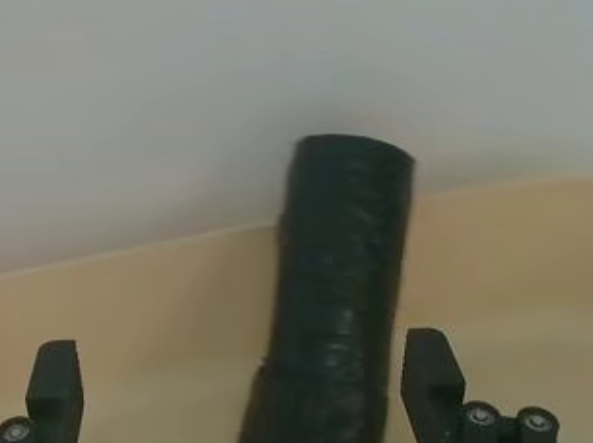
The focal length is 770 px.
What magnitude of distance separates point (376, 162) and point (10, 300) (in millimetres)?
160

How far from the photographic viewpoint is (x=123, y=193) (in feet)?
1.087

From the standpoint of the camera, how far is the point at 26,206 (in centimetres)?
33.0

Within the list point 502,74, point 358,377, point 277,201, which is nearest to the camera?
point 358,377

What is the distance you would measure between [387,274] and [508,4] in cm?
10.8

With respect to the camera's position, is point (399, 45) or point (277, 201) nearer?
point (399, 45)

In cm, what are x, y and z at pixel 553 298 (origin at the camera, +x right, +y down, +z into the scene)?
(11.7, 3.5, 36.7)

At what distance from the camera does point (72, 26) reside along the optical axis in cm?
27.6

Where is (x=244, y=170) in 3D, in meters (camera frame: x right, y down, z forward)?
(-0.023, -0.022, 0.329)

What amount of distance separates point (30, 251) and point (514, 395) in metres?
0.226

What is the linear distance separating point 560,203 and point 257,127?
0.134 m

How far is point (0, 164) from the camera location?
1.031 feet

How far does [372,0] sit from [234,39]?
0.052 meters

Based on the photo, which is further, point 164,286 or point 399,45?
point 164,286

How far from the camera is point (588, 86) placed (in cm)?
31.3

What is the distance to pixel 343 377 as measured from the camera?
0.269 meters

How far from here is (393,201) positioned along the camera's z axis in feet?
0.972

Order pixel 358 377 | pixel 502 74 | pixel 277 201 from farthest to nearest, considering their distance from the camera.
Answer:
pixel 277 201, pixel 502 74, pixel 358 377

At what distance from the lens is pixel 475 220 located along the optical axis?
0.339 meters

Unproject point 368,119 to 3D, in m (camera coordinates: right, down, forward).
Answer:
(0.029, -0.042, 0.317)

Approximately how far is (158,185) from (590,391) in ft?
0.676

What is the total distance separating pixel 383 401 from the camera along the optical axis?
0.915ft

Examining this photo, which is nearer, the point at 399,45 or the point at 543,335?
the point at 399,45
